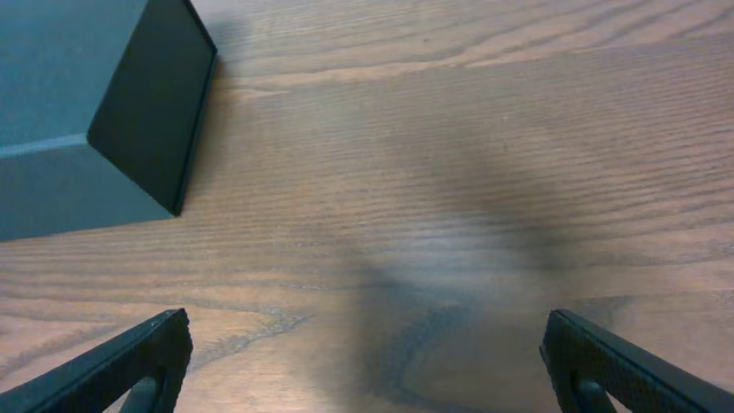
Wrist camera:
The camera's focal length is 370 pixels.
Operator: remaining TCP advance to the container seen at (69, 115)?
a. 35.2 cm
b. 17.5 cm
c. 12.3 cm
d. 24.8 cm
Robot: c. 12.3 cm
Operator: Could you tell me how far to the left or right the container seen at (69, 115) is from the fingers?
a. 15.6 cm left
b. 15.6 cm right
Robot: a. 15.6 cm left
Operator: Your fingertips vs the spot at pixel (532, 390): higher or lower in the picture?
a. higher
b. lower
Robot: a. higher
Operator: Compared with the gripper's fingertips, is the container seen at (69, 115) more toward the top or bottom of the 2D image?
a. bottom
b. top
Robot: b. top
